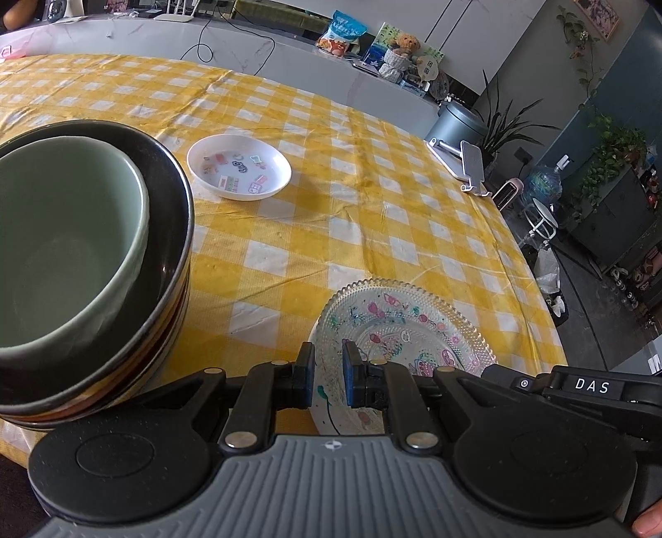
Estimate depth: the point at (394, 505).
4.1 cm
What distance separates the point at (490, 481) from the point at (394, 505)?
1.9 cm
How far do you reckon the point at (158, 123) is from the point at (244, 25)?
138.6 cm
